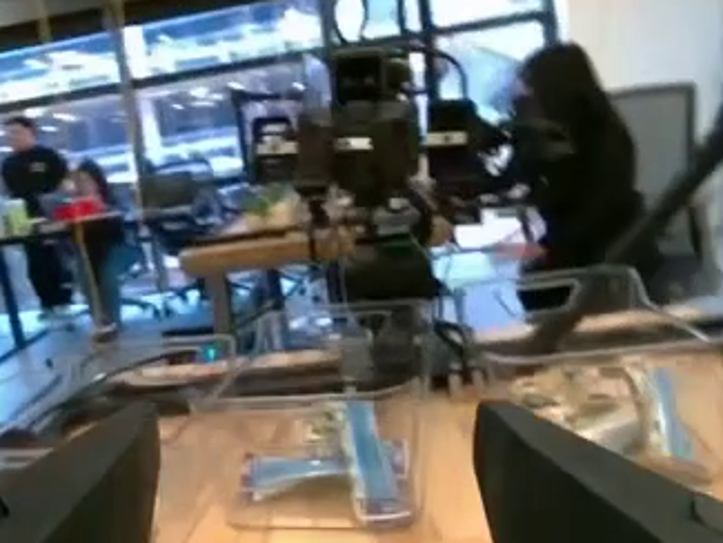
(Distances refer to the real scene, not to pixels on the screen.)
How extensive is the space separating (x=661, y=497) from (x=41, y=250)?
4.740 metres

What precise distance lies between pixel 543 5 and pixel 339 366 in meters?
3.833

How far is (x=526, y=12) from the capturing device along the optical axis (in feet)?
13.717

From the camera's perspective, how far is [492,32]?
4.238 m

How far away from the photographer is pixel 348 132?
1.945ft

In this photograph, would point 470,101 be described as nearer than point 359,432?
No

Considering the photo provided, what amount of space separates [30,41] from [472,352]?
444.6 cm

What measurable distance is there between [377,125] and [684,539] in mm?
548

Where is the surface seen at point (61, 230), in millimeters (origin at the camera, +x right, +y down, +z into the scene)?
(-1840, -256, 4221)

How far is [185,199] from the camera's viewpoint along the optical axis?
413.2 cm

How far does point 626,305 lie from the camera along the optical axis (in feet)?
2.390

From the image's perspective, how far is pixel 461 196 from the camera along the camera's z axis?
68.0 centimetres

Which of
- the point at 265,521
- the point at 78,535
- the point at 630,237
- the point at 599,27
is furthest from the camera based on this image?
the point at 599,27

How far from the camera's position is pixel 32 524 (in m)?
0.063

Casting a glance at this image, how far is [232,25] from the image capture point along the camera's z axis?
4.288 m

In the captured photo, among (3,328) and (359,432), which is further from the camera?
(3,328)

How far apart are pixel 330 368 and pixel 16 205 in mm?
4099

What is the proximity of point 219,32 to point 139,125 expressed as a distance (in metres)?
0.744

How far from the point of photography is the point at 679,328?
62.5 cm

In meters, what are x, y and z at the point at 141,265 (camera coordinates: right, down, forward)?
(-1.325, -0.035, 4.199)

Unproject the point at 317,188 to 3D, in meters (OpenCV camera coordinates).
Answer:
(-0.039, -0.069, 0.609)

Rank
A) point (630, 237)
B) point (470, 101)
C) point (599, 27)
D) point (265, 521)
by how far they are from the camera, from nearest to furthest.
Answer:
point (265, 521)
point (470, 101)
point (630, 237)
point (599, 27)

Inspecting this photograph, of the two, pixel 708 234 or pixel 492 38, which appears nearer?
pixel 708 234
